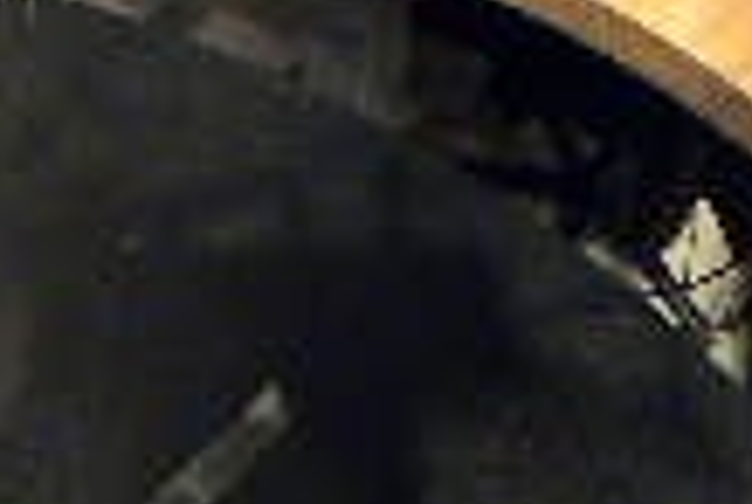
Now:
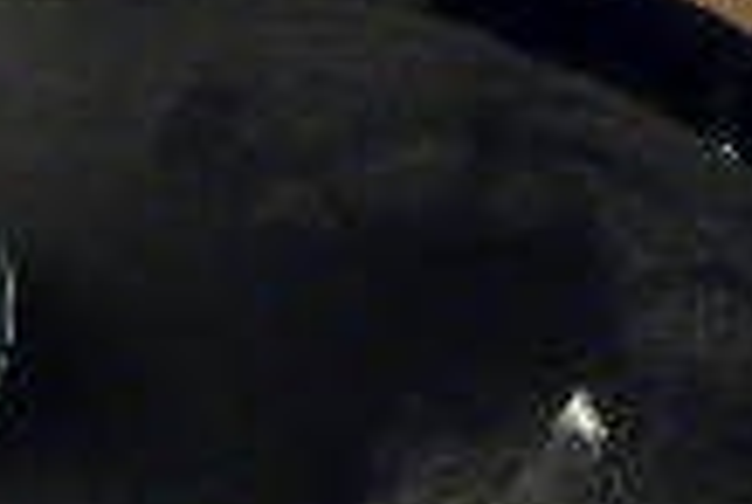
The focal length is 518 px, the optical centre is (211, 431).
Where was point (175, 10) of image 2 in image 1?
[94, 46]
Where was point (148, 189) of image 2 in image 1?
[26, 200]
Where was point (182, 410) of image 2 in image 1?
[6, 366]
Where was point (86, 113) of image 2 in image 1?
[5, 130]
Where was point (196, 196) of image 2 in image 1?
[55, 211]
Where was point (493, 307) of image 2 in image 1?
[226, 318]
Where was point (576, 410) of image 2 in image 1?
[265, 402]
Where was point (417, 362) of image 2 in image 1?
[159, 352]
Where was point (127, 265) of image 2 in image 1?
out of view
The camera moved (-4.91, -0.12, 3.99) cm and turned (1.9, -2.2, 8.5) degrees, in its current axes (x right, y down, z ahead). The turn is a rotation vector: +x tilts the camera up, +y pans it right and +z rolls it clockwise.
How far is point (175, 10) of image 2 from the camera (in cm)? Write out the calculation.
Same point in image 1: (94, 46)
Lens distortion: too large to triangulate
Estimated depth ≈ 13.8 cm
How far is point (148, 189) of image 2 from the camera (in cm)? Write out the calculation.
Same point in image 1: (26, 200)
Lens distortion: too large to triangulate
Estimated depth ≈ 12.1 cm
